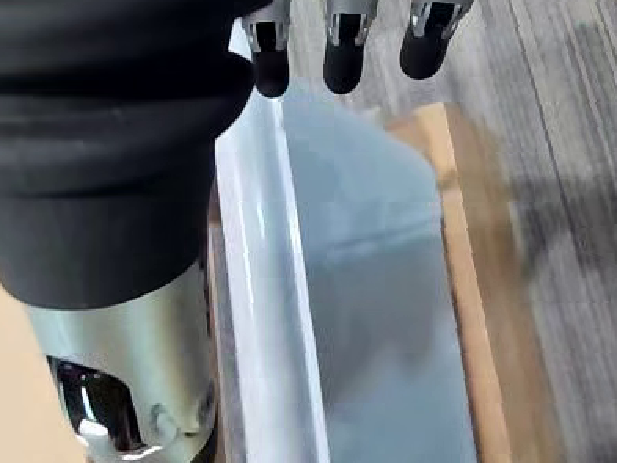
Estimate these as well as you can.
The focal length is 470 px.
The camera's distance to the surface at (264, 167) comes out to 7in.
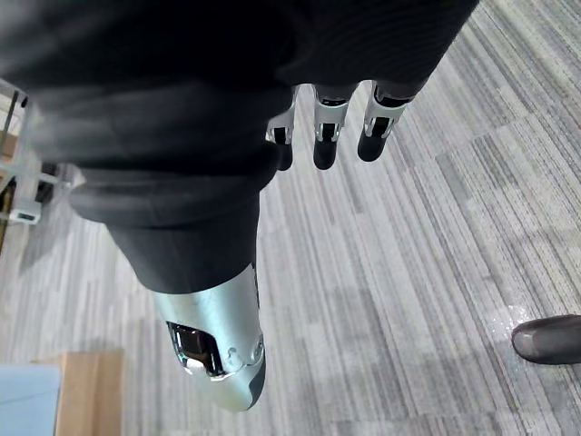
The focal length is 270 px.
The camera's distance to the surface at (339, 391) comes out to 24in.
